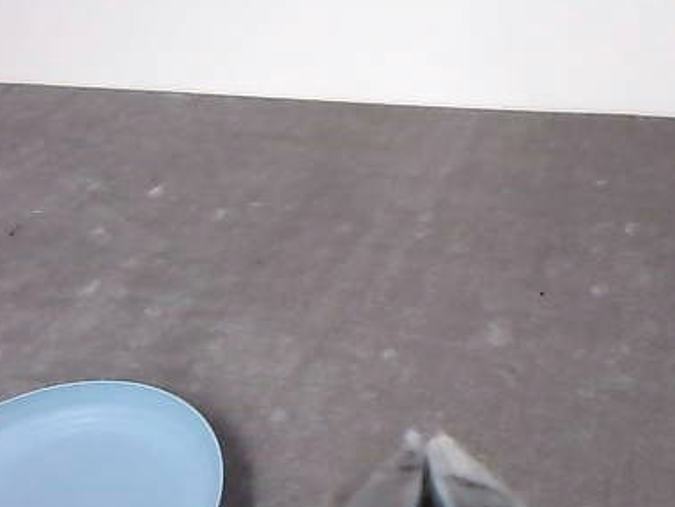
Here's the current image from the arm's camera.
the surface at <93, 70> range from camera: 975 millimetres
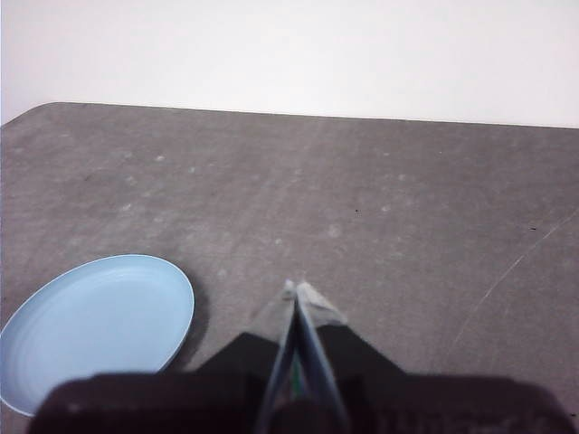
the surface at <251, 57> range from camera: 795 millimetres
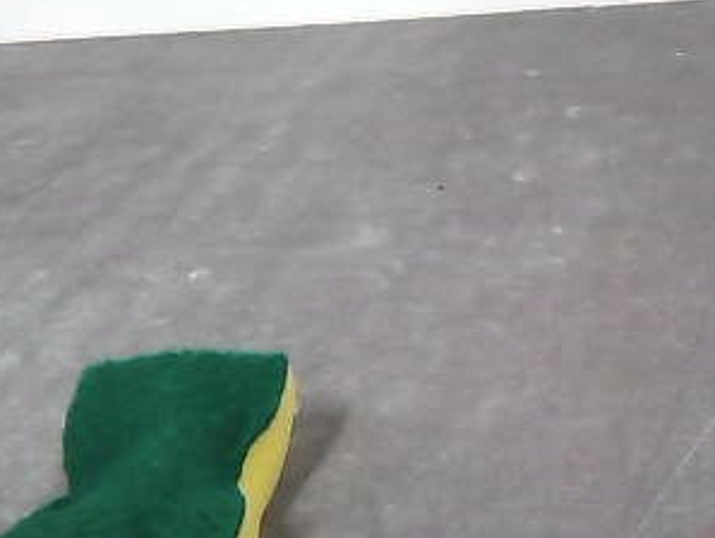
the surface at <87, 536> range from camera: 286 millimetres
